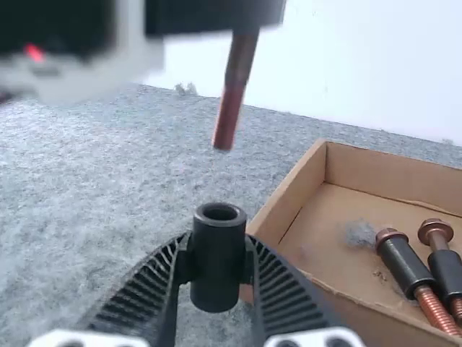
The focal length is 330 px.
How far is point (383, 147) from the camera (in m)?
0.346
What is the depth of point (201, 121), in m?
0.400
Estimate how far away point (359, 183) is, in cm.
26.5
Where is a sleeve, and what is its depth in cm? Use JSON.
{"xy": [218, 245], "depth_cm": 10.7}
